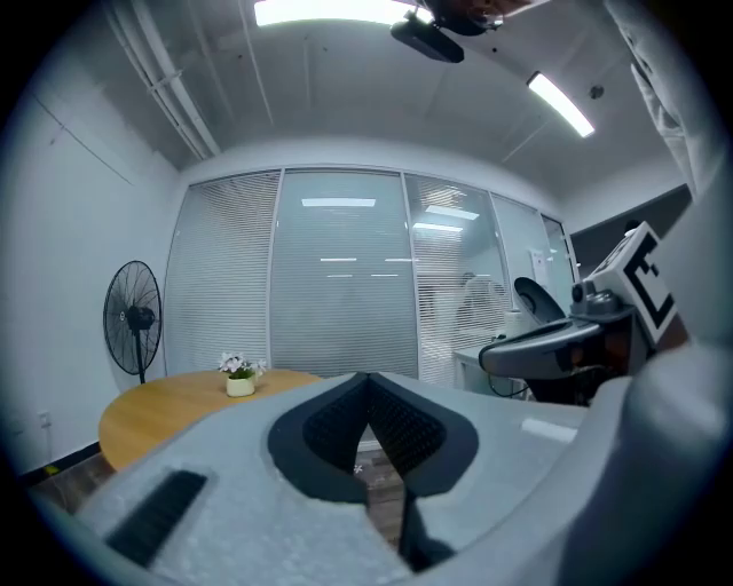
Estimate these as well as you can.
1. Please identify which of the surface at column 249, row 277 and the small white flower pot at column 241, row 387 is nearest the camera. Format: JSON
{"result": "small white flower pot at column 241, row 387"}
2. What is the depth value of the surface at column 276, row 268? [centimetres] Format: JSON
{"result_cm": 115.7}
3. Which one is closer to the lens, the surface at column 302, row 302 or the surface at column 522, row 242, in this image? Format: JSON
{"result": "surface at column 302, row 302"}
4. Camera distance of the surface at column 501, row 167? [centimetres] Format: JSON
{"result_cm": 174.4}
5. what depth is the surface at column 321, row 246 at
[centimetres] Format: JSON
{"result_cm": 122.9}
6. From the camera, how far is the surface at column 369, row 341? [centimetres] Format: JSON
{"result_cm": 118.8}
